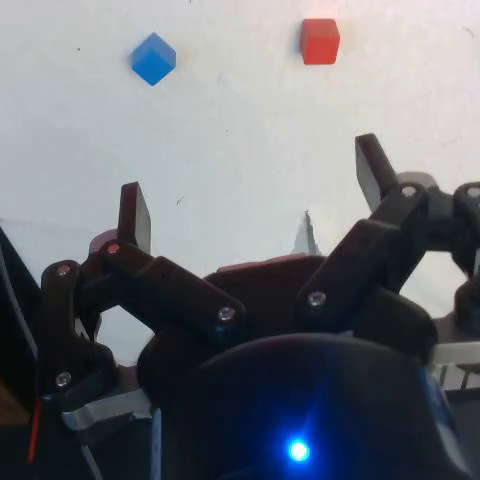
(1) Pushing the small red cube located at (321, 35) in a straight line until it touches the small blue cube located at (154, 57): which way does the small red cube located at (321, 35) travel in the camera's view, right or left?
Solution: left
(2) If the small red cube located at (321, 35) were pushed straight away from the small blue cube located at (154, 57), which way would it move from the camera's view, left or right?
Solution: right
